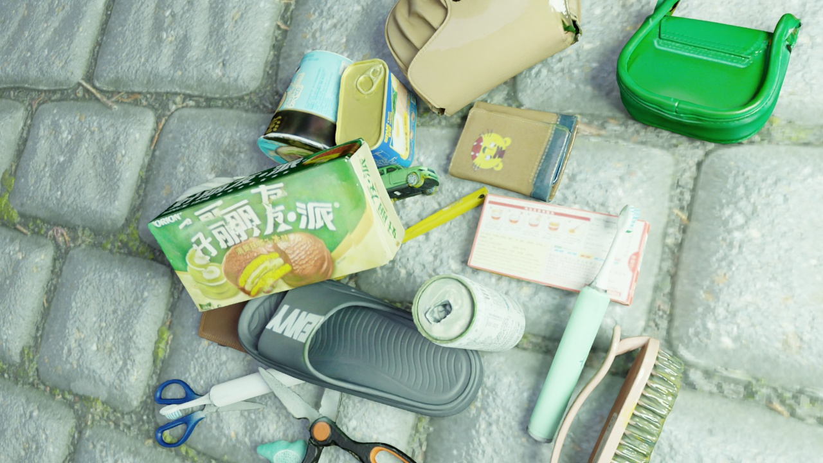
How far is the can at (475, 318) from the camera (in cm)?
52.0
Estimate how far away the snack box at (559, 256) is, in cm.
56.2
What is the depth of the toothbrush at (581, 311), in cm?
51.7
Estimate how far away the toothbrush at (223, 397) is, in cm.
68.2
